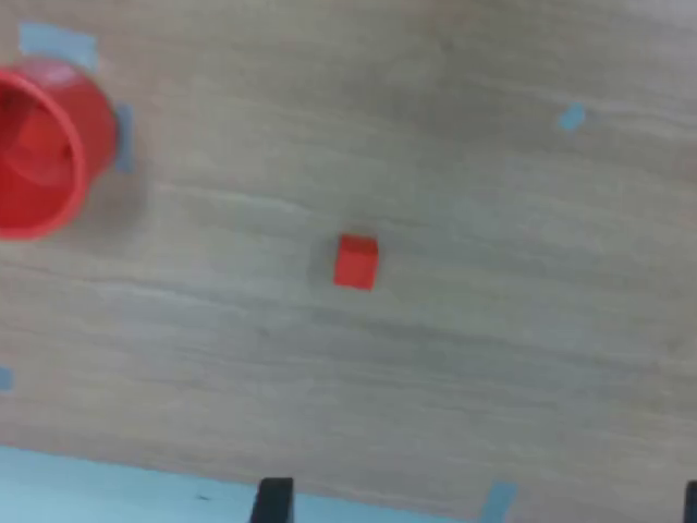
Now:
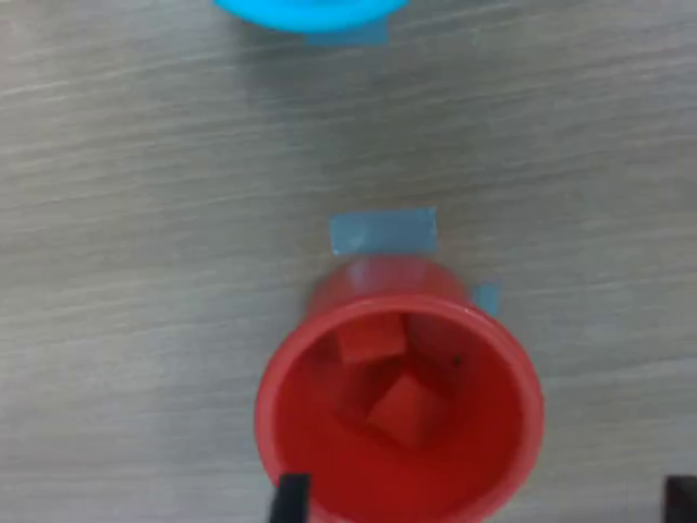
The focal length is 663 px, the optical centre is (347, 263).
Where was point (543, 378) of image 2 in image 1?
[160, 183]
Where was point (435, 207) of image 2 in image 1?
[95, 37]
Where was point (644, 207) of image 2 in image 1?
[236, 81]
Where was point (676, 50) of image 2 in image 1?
out of view
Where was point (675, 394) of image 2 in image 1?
[246, 219]
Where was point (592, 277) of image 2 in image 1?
[199, 121]
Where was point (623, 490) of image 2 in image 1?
[206, 277]
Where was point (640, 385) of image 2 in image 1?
[224, 206]
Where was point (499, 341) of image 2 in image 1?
[60, 116]
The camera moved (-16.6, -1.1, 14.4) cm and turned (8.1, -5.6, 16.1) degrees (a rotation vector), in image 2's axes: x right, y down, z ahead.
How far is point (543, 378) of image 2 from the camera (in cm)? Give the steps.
In image 1: (160, 183)
Lens distortion: small
With the camera's turn undone = (160, 183) rotated by (-8.1, 5.6, -16.1) degrees = (226, 321)
Disparity in x = 226 - 543 = -317 px
Pixels from centre = 226 - 347 = -121 px
Depth = (focal length · move right - pixels from centre · move ahead) / disparity = (663 · (-16.6) - (-121) · 14.4) / (-317) = (-11005.8 - (-1742.4)) / (-317) = -9263.4 / (-317) = 29.2 cm
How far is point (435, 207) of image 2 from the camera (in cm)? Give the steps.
In image 1: (95, 37)
Lens distortion: small
With the camera's turn undone = (95, 37) rotated by (-8.1, 5.6, -16.1) degrees = (136, 206)
Disparity in x = 136 - 435 = -299 px
Pixels from centre = 136 - 347 = -211 px
Depth = (focal length · move right - pixels from centre · move ahead) / disparity = (663 · (-16.6) - (-211) · 14.4) / (-299) = (-11005.8 - (-3038.4)) / (-299) = -7967.4 / (-299) = 26.6 cm
